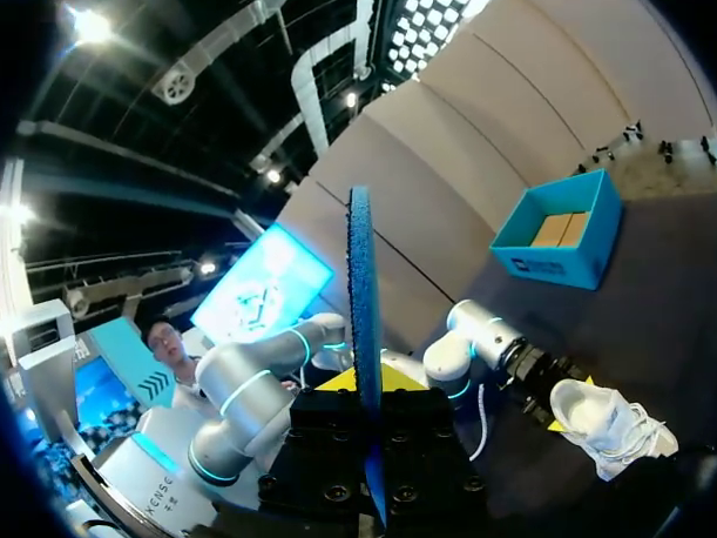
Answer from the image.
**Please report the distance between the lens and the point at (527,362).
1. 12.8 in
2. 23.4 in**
1

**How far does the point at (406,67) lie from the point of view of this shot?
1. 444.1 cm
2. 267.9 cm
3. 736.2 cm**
1

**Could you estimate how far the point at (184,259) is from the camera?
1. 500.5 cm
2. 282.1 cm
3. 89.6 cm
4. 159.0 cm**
1

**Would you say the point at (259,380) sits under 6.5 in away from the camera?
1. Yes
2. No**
2

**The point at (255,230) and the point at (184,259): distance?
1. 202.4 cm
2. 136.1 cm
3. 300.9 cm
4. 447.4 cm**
1

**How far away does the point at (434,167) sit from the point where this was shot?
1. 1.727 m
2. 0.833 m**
1

